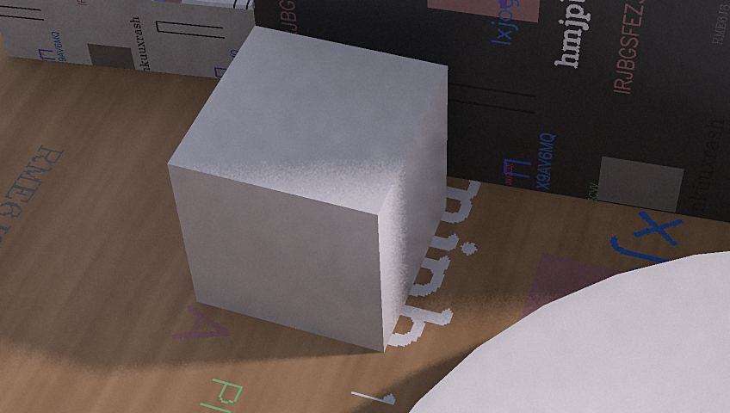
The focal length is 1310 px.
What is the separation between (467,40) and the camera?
1.047ft

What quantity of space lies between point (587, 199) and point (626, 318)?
58mm

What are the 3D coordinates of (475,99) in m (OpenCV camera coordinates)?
(0.028, -0.027, 0.333)

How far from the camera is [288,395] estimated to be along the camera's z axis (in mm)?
312

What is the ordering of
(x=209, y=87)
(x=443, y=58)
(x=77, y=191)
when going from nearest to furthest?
(x=443, y=58), (x=77, y=191), (x=209, y=87)

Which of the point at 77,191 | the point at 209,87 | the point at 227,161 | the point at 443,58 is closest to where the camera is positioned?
the point at 227,161

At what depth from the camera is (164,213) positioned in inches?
13.87

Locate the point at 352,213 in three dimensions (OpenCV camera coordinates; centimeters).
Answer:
(-0.3, 0.2, 28.4)

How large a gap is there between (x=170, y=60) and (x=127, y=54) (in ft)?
0.04

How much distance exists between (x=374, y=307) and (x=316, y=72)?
0.189 ft

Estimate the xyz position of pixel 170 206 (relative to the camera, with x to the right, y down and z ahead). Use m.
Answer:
(-0.053, 0.000, 0.354)

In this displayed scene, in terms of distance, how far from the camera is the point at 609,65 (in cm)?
31.4

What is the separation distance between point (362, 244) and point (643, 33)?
0.08 metres

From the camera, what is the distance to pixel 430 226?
0.34 metres

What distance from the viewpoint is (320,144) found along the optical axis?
297 millimetres

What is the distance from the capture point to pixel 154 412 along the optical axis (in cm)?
31.0

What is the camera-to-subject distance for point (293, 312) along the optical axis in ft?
1.05

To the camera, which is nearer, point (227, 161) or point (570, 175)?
point (227, 161)

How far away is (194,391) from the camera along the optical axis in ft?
1.03

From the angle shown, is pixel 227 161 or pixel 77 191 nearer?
pixel 227 161

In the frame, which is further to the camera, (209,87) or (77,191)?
(209,87)

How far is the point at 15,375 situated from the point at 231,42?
0.12 metres

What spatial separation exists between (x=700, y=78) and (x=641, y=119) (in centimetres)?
2.0
